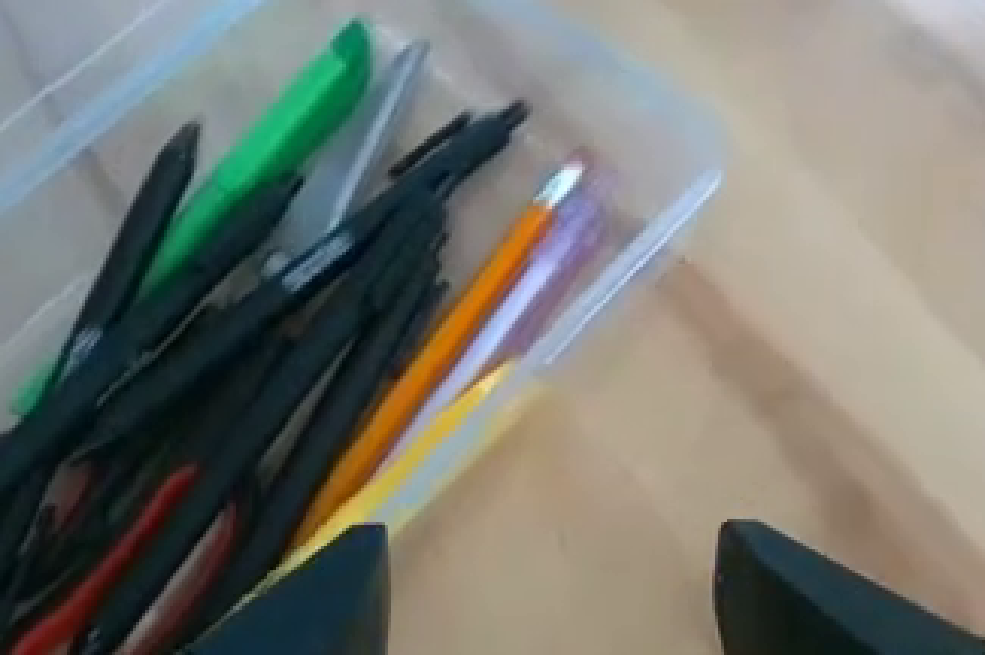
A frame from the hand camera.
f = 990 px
- the green marker seen at (259, 137) left/right of gripper: Left
- the orange pencil seen at (462, 322) left/right of gripper: Left
- gripper advance to level with the orange pencil seen at (462, 322): 5 inches
- fingertips to the green marker seen at (259, 137) along approach axis: 7 inches
